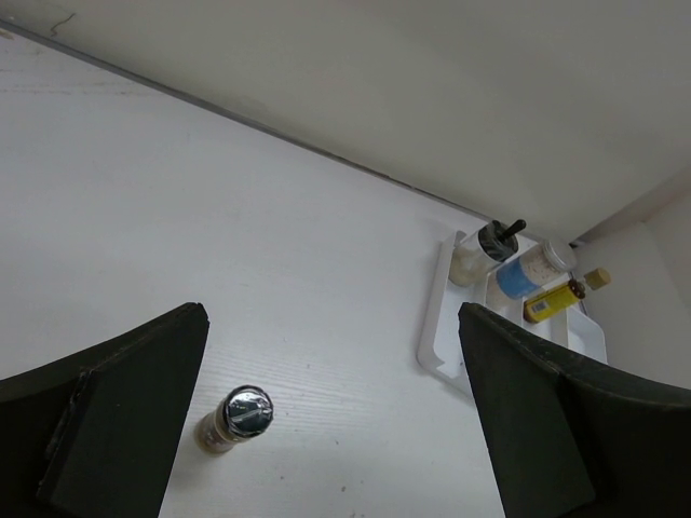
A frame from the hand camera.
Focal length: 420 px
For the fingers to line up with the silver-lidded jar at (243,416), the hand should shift 7.6 centimetres to the left.
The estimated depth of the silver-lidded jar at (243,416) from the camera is 33.0 centimetres.
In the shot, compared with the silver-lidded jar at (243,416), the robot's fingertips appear higher.
